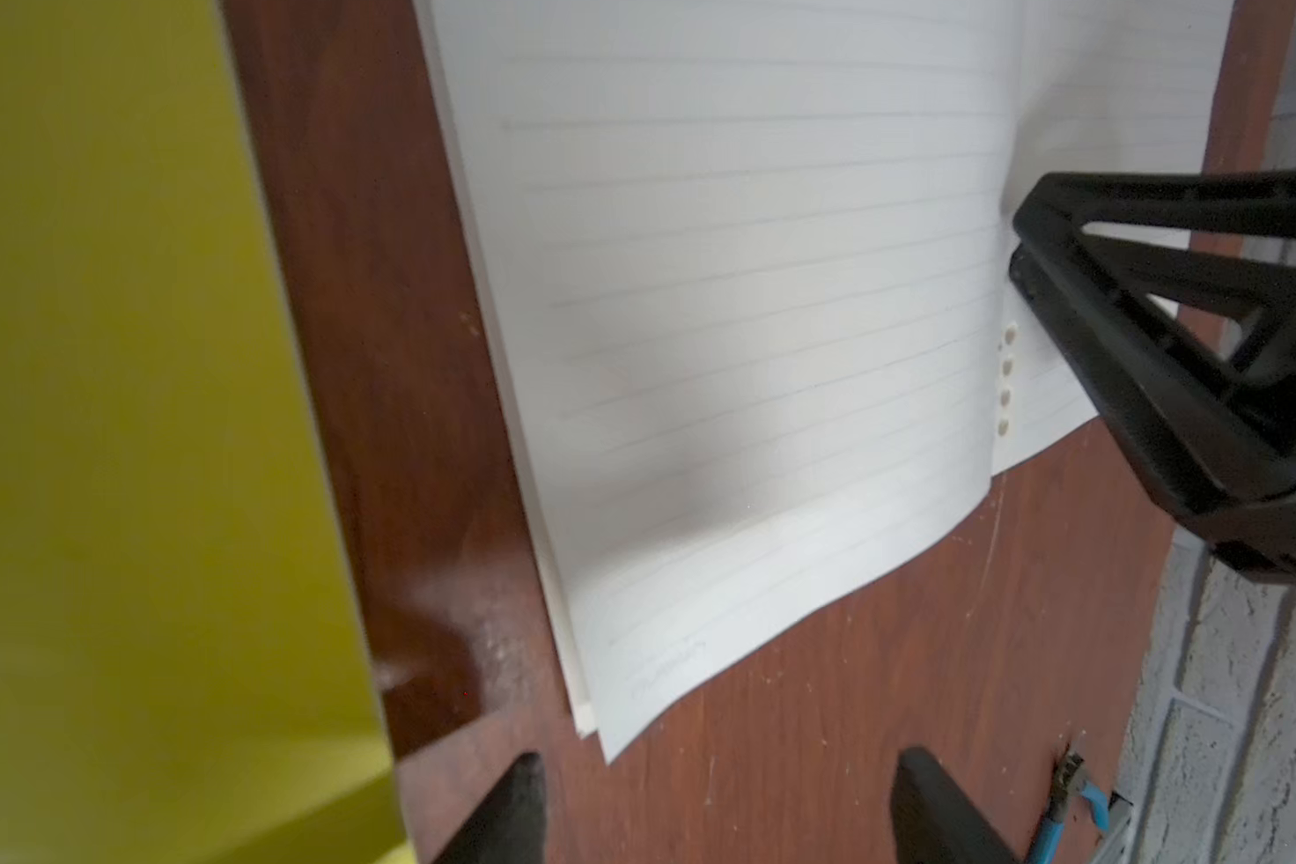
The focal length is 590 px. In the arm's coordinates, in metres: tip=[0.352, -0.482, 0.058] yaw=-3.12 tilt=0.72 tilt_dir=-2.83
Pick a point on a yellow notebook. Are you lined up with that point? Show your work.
Yellow notebook: at (144, 785)
Spot straight below the gripper: (620, 652)
Gap right in the picture ≈ -0.068 m
Gap up in the picture ≈ 0.014 m (as if seen from straight overhead; perspective puts the point's pixel below the landing spot)
Picture right, in the arm's axes = (cos(yaw), sin(yaw)) = (cos(-3.12), sin(-3.12)) = (-1.000, -0.022)
Picture up, in the arm's axes = (-sin(yaw), cos(yaw)) = (0.022, -1.000)
Move = gap right · picture right + gap up · picture up = -0.068 · (-1.000, -0.022) + 0.014 · (0.022, -1.000) = (0.068, -0.013) m
Target = tip + move = (0.352, -0.482) + (0.068, -0.013) = (0.420, -0.495) m
Length of the move = √(0.068² + (-0.013)²) = 0.069 m
Lined up (within 0.02 m)? 0.069 ≥ 0.02, so no
